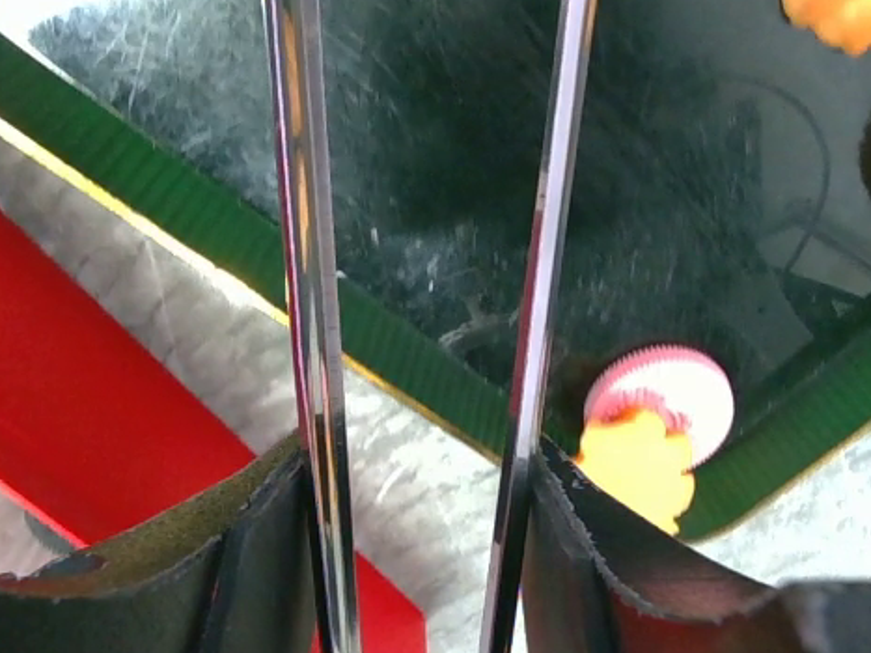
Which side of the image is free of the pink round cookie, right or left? Left.
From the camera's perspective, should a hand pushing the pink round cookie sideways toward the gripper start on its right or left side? Right.
